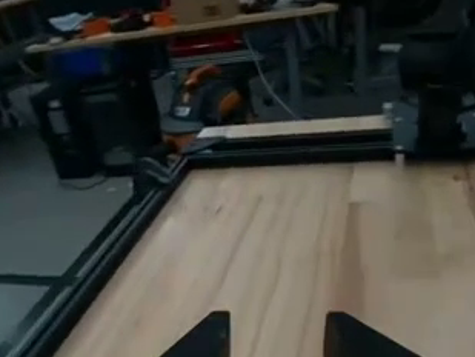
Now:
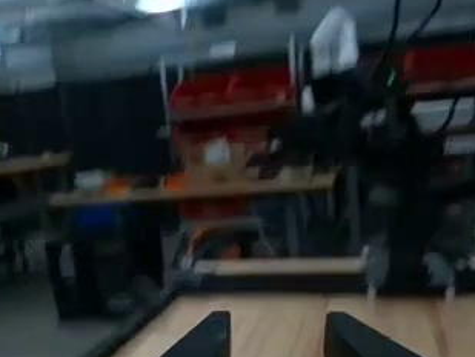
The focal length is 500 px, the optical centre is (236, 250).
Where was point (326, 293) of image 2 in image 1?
[350, 162]
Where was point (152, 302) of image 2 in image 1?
[162, 180]
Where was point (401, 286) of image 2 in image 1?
[432, 151]
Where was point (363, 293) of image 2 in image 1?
[390, 160]
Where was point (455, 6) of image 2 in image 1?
out of view
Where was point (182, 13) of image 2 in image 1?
out of view
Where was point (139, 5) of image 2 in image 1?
out of view
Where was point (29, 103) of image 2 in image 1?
out of view
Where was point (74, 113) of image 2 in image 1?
out of view
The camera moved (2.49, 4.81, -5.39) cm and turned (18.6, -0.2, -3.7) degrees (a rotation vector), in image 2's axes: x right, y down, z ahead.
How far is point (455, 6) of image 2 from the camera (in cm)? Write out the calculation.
In image 1: out of view, so can't triangulate
Depth ≈ 443.3 cm
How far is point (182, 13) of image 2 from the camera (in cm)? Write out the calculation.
In image 1: out of view, so can't triangulate
Depth ≈ 490.9 cm
